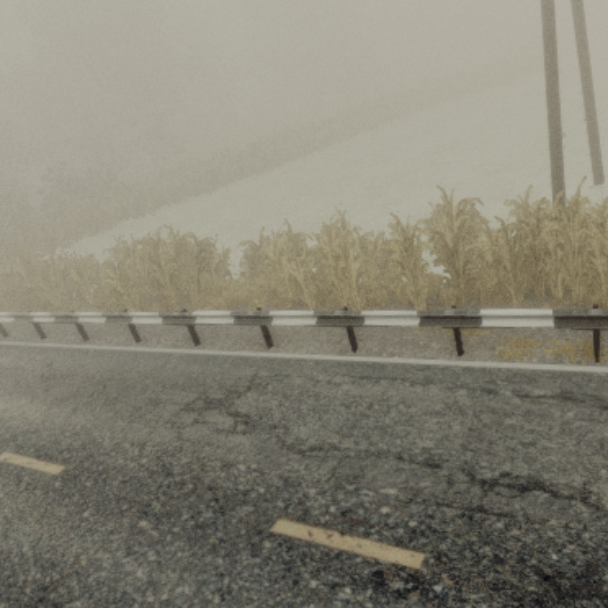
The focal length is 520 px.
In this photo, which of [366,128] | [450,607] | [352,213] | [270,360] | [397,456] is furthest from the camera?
[366,128]

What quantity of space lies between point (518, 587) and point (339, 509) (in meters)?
2.06

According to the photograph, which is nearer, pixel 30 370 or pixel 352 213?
pixel 30 370

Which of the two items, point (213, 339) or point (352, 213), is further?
point (352, 213)

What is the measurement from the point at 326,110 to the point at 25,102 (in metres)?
32.6

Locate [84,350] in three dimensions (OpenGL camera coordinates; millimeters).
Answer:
(-5284, -1166, -12991)

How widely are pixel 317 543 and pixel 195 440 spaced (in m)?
3.07

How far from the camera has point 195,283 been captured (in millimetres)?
15074

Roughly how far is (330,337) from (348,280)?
1185 millimetres

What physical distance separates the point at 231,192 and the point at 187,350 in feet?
75.9

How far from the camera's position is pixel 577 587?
164 inches

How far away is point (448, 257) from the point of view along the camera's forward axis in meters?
9.67

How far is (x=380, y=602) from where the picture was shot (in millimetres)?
4595

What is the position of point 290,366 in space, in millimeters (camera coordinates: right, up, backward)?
(-222, -1142, -9299)

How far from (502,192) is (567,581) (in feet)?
53.3

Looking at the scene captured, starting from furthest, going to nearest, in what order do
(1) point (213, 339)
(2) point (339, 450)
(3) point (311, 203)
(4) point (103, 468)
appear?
1. (3) point (311, 203)
2. (1) point (213, 339)
3. (4) point (103, 468)
4. (2) point (339, 450)

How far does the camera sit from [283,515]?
19.4ft

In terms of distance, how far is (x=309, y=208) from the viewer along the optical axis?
2471 cm

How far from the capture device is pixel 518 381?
7.05 metres

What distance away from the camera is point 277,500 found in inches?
243

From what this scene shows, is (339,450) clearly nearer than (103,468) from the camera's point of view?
Yes
